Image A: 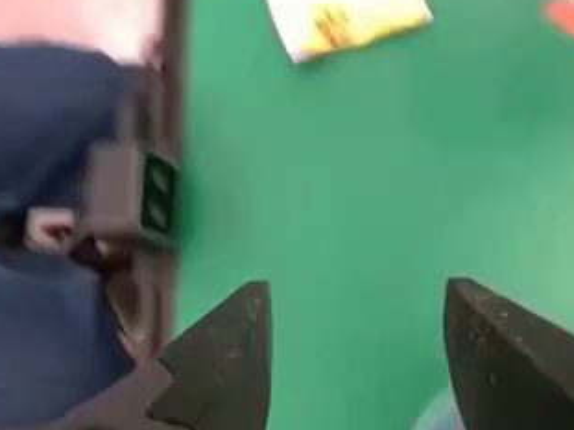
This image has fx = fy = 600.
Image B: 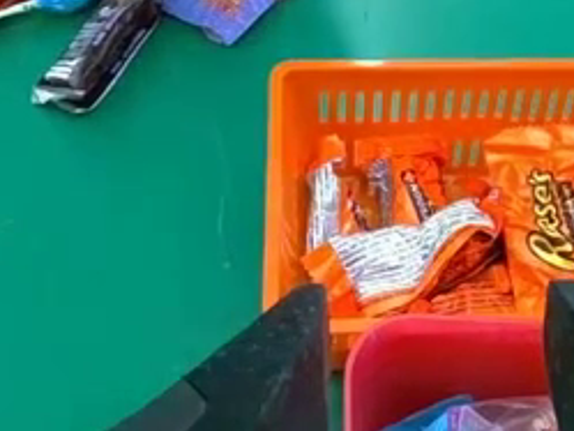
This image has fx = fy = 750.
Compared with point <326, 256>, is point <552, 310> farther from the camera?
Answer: no
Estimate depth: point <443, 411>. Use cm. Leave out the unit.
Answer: 22
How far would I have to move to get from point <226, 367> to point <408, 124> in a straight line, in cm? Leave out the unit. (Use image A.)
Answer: 26
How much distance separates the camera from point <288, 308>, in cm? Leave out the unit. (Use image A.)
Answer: 30
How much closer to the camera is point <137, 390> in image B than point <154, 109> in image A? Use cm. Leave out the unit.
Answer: 7
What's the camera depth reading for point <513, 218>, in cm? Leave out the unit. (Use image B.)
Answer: 27
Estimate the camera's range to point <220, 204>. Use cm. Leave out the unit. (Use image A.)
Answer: 32
